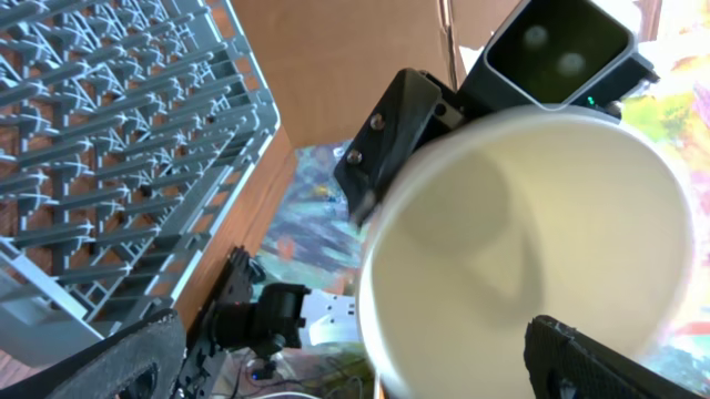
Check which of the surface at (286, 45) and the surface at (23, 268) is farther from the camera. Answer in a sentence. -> The surface at (286, 45), it's more distant.
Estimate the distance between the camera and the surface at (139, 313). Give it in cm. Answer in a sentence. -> The depth is 36.1 centimeters.
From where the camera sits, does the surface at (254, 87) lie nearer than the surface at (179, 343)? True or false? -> false
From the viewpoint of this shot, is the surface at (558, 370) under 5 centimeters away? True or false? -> false
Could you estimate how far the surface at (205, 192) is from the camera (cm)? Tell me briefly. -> Close to 51.0 centimeters.
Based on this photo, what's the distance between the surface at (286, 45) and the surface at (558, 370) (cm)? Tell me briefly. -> Roughly 85.7 centimeters in a straight line.
